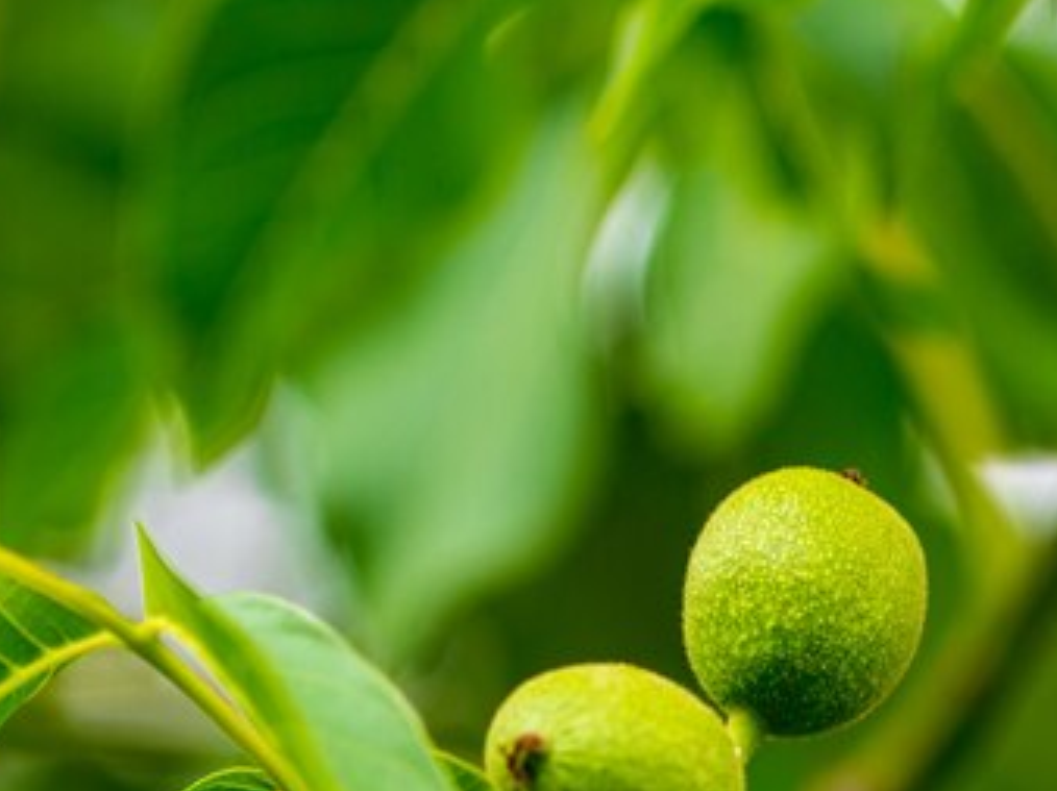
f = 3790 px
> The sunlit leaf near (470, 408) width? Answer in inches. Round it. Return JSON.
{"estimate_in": 2}
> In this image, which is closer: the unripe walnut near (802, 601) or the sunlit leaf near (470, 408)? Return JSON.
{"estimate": "unripe walnut"}
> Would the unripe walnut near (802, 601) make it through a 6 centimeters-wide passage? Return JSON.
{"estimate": true}
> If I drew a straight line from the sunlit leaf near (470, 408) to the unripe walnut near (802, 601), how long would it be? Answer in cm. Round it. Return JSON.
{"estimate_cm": 24}
